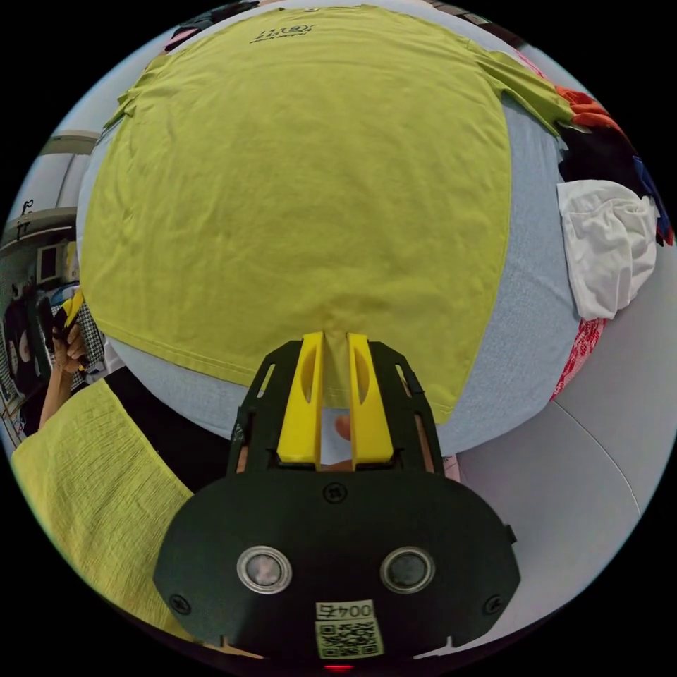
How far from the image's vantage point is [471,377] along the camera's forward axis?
0.685ft

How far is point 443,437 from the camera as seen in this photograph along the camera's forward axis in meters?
0.235

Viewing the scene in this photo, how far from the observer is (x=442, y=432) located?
23.5cm
